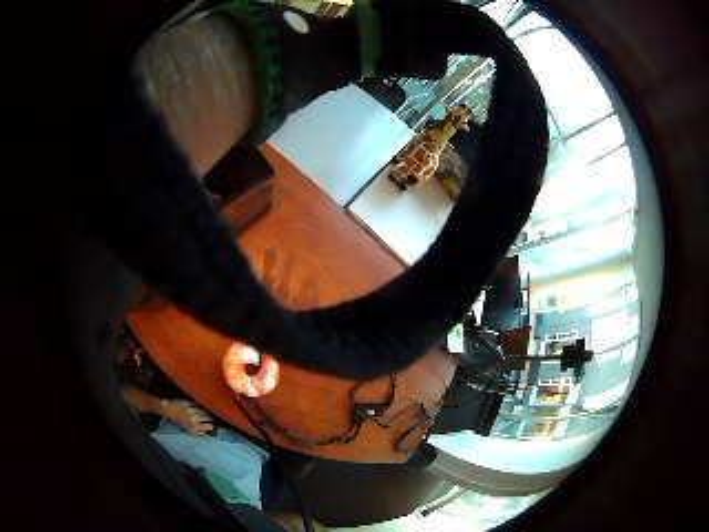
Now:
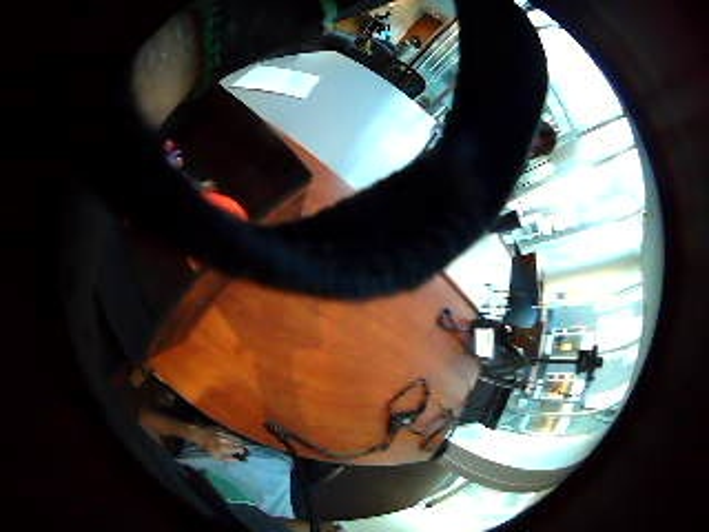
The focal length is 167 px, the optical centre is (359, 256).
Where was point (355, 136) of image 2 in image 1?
[332, 144]
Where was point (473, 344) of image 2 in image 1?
[446, 342]
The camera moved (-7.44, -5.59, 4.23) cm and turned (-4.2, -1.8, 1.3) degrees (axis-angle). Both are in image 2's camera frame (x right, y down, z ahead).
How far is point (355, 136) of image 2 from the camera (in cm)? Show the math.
Match in image 1: (332, 144)
Lens distortion: too large to triangulate
Depth ≈ 43.2 cm
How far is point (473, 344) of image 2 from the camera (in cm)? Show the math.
Match in image 1: (446, 342)
Lens distortion: too large to triangulate
Depth ≈ 48.6 cm
